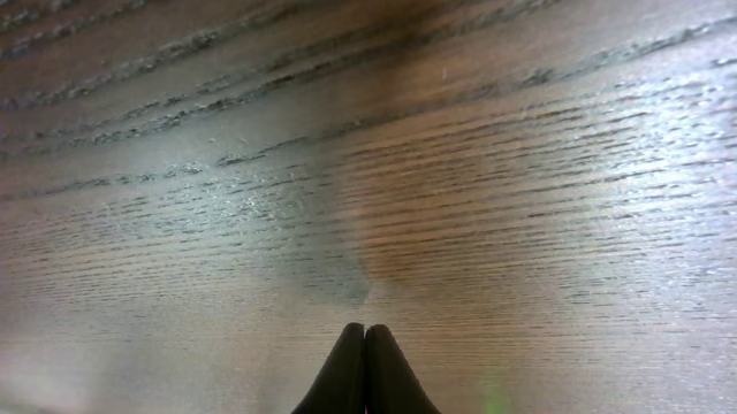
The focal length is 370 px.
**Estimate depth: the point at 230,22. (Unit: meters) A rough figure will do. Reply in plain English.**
The distance between the lens and the point at 230,22 is 0.05 m.

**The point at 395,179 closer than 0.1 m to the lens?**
Yes

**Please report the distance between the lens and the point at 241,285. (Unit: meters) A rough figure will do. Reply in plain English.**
In this image, the depth of the point at 241,285 is roughly 0.10 m.

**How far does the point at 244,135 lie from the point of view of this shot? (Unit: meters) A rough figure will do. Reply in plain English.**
From where the picture was taken, the point at 244,135 is about 0.07 m away.

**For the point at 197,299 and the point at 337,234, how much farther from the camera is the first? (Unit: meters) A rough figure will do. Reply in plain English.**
Measured from the camera, the point at 197,299 sits behind the point at 337,234 by 0.03 m.

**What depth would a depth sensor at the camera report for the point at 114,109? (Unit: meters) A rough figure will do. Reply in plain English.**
Along the camera's viewing axis, the point at 114,109 is 0.07 m out.

